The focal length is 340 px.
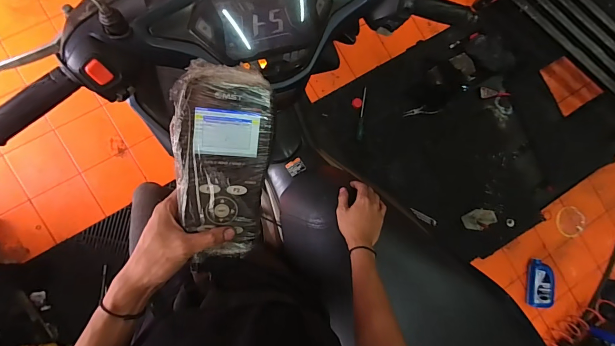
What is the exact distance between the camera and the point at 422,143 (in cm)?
153.8

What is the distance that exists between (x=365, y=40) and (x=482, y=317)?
3.956 ft

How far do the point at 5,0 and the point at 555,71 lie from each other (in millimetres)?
2370

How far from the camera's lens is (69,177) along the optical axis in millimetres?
1302

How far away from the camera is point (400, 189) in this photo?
154.3 cm

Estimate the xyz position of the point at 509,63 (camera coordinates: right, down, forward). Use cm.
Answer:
(91.1, -49.5, 155.2)

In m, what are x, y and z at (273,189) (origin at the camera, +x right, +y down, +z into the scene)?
(-0.088, 0.045, 0.907)

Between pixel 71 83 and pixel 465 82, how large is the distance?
155.2cm

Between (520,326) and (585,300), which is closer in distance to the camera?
(520,326)

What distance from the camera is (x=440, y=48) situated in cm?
156.2

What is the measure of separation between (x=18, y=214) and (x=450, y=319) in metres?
1.453

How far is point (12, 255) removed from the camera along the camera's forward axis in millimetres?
1244

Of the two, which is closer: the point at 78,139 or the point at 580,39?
the point at 78,139

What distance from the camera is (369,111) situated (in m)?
1.521

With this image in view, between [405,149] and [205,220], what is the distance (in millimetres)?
1276

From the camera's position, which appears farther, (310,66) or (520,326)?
(520,326)

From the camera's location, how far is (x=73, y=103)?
1305mm

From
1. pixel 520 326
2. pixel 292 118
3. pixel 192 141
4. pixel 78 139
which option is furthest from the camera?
pixel 78 139

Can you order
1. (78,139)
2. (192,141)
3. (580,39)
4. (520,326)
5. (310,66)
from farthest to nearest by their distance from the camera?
(580,39)
(78,139)
(520,326)
(310,66)
(192,141)

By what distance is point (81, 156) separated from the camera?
131.3 centimetres

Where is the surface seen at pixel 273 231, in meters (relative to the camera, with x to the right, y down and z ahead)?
(-0.090, 0.158, 0.928)

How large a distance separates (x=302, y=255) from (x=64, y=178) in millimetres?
1083

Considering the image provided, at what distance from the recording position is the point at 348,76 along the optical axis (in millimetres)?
1521
